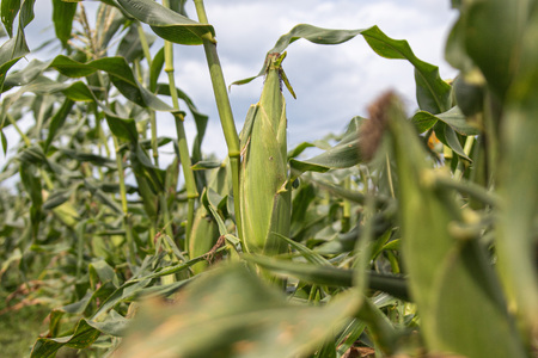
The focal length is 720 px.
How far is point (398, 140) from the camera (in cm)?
72.8
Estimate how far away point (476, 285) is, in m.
0.716
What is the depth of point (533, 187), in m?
0.703
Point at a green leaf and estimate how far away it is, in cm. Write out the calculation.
Location: (331, 275)
Edges: (243, 257), (407, 289)
Span in the image = √((407 − 243)² + (289 − 257)²) = 167 px
Real span ≈ 18.0 cm
Depth = focal length × real span / span in the image = 720 × 18.0 / 167 = 77.6 cm
